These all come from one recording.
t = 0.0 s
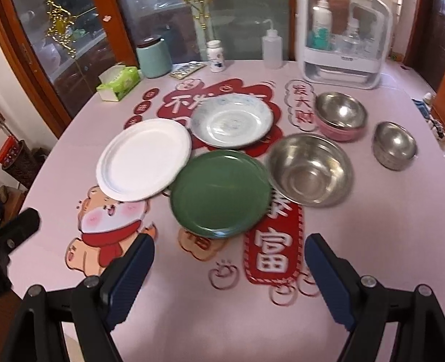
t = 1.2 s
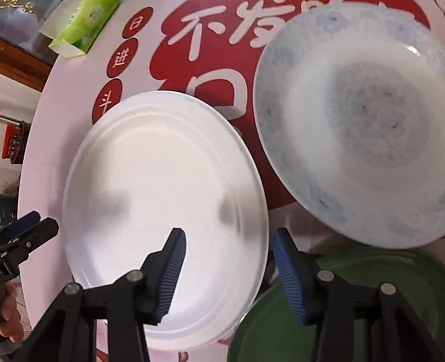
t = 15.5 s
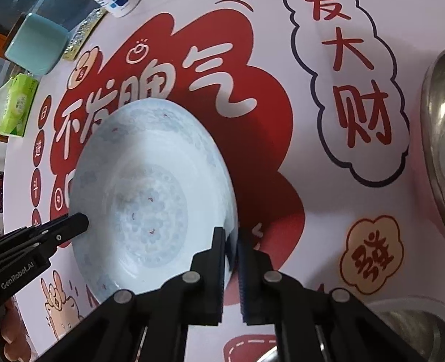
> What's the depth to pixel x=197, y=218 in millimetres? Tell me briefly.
Maybe 146 mm.
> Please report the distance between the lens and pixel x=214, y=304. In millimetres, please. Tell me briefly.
Around 69 mm.
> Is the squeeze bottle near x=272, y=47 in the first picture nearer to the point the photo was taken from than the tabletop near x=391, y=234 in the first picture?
no
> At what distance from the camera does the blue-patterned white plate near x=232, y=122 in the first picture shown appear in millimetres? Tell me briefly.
Approximately 492 mm.
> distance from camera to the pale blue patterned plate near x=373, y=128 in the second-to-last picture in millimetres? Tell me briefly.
120 mm or so.
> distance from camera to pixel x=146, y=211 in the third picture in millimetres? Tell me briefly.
Approximately 166 mm.
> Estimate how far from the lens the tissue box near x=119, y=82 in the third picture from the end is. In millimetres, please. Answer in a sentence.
The camera is 620 mm from the tissue box near x=119, y=82 in the third picture from the end.
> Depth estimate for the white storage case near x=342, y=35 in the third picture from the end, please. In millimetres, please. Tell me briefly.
Estimated at 439 mm.
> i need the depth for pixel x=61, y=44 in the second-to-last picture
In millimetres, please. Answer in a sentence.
It's 252 mm away.
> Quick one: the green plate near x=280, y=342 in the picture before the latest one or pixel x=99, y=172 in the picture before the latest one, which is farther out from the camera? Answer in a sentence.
The farther one is pixel x=99, y=172 in the picture before the latest one.
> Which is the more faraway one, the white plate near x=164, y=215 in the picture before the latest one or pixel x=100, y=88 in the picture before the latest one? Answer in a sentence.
It would be pixel x=100, y=88 in the picture before the latest one.
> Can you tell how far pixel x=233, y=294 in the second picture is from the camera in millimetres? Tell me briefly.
Somewhere near 133 mm.
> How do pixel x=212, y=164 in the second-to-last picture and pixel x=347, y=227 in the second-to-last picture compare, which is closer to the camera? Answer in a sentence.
Pretty sure it's pixel x=347, y=227 in the second-to-last picture.
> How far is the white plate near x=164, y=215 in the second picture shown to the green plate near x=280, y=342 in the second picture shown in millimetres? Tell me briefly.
roughly 132 mm
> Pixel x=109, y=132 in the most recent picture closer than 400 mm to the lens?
yes
